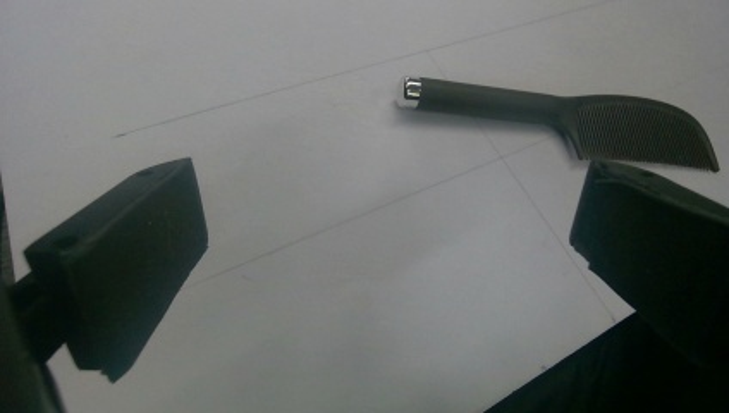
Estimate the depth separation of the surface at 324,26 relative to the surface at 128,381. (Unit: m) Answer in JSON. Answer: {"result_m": 0.101}
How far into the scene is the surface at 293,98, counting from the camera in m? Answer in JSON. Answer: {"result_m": 0.225}
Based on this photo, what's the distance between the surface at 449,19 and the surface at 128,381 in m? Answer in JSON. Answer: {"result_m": 0.291}
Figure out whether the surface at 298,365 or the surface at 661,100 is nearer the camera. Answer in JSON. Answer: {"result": "surface at 298,365"}
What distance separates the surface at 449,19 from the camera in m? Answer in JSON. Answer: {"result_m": 0.274}
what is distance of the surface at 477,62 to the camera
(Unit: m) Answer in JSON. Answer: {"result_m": 0.260}
